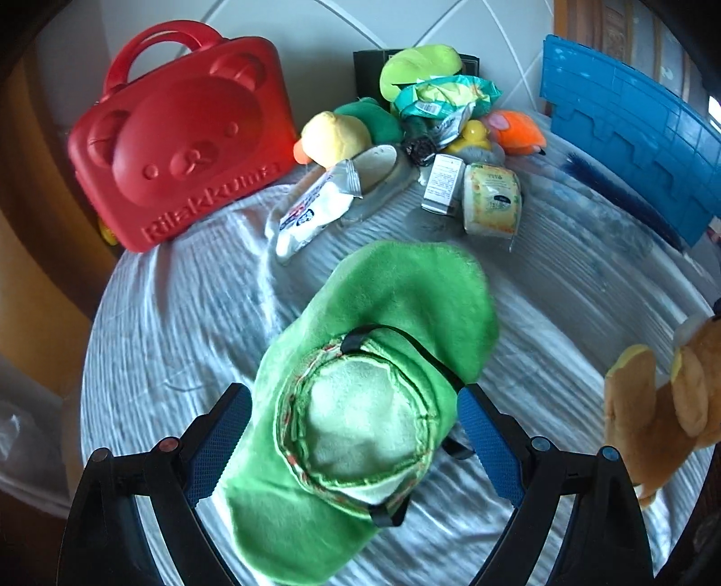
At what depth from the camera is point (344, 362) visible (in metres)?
0.138

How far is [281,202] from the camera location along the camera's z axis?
32.3 centimetres

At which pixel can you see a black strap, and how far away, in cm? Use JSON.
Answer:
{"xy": [352, 343], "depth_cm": 13.6}

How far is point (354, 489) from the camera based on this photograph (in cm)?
12.6

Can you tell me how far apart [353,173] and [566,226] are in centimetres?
28.7

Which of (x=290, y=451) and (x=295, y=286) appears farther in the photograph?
(x=295, y=286)

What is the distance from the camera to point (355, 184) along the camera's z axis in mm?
224

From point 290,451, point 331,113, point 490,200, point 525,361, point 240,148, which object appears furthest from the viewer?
point 240,148

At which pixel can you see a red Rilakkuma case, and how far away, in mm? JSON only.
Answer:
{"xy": [181, 135], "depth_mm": 219}

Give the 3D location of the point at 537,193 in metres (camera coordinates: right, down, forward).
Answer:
(0.272, -0.171, 0.326)

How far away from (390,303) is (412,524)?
5.51 inches

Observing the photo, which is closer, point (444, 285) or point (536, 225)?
point (444, 285)

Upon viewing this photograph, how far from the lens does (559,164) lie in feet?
1.286

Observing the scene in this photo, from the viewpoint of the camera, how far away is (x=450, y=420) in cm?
13.7

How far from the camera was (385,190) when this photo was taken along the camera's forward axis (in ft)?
0.873

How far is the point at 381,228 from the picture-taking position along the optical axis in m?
0.292

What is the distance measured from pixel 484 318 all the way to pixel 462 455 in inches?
3.56

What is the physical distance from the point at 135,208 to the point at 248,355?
0.244m

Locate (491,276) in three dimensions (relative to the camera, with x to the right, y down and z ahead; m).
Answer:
(0.129, -0.030, 0.242)
